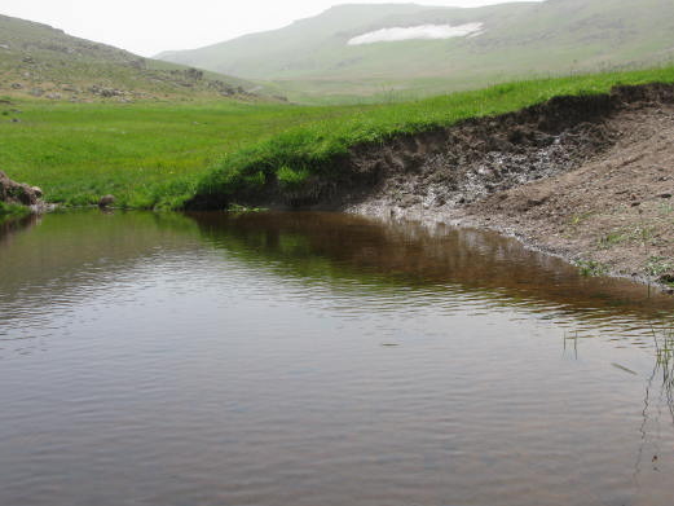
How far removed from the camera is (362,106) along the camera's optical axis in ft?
195

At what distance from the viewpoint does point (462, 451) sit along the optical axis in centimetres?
644

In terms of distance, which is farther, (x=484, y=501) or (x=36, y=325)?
(x=36, y=325)

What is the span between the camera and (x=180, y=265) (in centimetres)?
1763

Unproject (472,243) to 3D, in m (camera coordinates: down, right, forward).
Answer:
(-0.27, 4.07, 19.37)

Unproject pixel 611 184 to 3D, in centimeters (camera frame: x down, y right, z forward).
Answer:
(-222, 886, 2075)

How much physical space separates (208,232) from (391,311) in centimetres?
1362

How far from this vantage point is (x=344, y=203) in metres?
29.7

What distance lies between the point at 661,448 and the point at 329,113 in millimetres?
54391

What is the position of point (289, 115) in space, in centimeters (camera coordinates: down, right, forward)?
(-1385, -481, 6612)

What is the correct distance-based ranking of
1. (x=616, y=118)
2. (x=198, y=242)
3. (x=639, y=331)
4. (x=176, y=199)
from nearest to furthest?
(x=639, y=331) < (x=198, y=242) < (x=616, y=118) < (x=176, y=199)

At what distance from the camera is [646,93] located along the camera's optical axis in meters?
27.8

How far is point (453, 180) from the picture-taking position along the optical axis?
91.4 feet

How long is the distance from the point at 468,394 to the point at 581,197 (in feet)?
47.6

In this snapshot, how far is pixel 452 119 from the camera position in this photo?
99.8 ft

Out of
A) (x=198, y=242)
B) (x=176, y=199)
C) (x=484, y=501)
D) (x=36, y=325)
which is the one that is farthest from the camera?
(x=176, y=199)

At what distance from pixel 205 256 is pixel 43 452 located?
12.2 meters

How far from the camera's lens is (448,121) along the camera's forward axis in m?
30.4

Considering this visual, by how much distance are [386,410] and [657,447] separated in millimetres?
2864

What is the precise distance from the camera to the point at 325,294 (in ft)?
45.1

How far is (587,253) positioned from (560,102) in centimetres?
1484

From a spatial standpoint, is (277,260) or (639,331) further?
(277,260)

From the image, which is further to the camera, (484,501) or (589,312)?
(589,312)
